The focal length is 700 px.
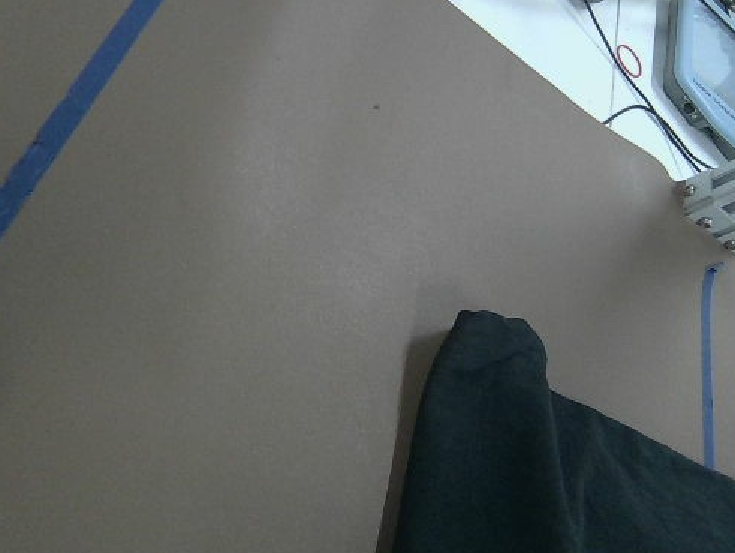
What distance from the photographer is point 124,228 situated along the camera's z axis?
0.266m

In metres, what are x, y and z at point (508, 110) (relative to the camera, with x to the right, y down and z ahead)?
(0.087, -0.103, 0.430)

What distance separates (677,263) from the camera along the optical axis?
478 mm

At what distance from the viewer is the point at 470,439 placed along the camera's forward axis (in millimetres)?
314

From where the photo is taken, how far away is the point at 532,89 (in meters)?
0.453

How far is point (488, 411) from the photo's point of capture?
320 mm

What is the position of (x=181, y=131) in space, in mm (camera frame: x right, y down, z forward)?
(-79, -62, 294)

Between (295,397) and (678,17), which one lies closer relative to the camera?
(295,397)

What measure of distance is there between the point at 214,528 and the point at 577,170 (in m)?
0.319

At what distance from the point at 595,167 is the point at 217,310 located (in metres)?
0.294

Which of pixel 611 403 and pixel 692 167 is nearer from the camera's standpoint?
pixel 611 403

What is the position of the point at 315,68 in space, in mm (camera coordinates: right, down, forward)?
(-27, -106, 350)

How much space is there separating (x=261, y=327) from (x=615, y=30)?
0.662m

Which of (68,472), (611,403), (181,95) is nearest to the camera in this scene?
(68,472)

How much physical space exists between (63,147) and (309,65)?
0.440 feet

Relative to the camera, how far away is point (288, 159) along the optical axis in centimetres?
32.1

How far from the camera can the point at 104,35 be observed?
0.288 meters

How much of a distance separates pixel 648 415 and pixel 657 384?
0.96 inches

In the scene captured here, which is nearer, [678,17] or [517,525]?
[517,525]

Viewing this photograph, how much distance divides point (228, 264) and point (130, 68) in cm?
9.3

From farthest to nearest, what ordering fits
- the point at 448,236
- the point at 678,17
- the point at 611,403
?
the point at 678,17, the point at 611,403, the point at 448,236

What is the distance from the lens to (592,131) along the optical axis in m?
0.475

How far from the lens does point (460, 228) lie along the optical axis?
371 mm
